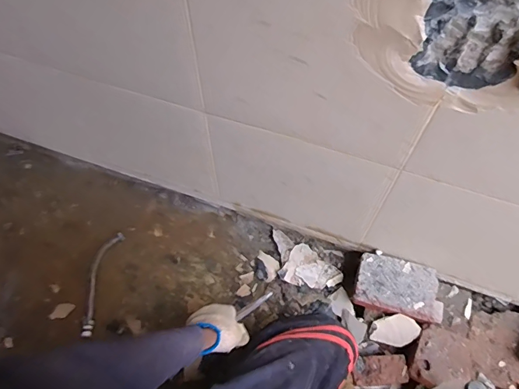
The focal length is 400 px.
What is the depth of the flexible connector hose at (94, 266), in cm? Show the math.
Edges: (118, 232), (82, 337)
Physical size ≈ 25.3 cm
Size in pixels = √((118 − 82)² + (337 − 232)²) = 111 px
Distance from the camera = focal length × physical size / size in pixels = 400 × 25.3 / 111 = 91.2 cm
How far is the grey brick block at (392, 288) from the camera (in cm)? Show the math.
Edges: (355, 282), (443, 307)
Physical size ≈ 19.2 cm
Size in pixels = √((443 − 355)² + (307 − 282)²) = 91 px
Distance from the camera = focal length × physical size / size in pixels = 400 × 19.2 / 91 = 84.4 cm
